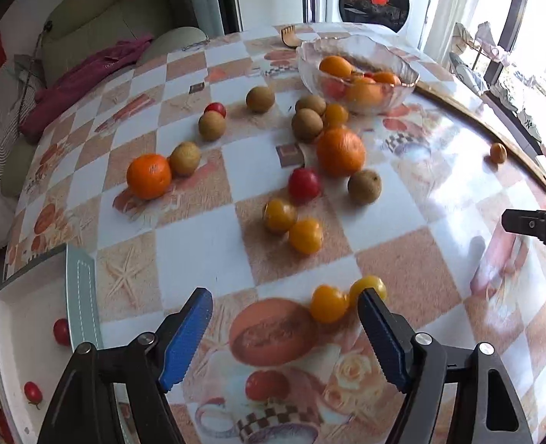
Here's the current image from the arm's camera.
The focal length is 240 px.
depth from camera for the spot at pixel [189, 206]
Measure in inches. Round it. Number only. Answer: 7
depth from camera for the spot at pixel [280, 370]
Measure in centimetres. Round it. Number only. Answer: 12
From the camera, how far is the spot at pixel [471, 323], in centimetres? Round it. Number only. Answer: 11
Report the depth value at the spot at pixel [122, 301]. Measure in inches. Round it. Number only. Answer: 6
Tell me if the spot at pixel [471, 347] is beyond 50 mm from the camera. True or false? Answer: true
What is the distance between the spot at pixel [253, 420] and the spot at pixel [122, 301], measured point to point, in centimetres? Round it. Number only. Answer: 12
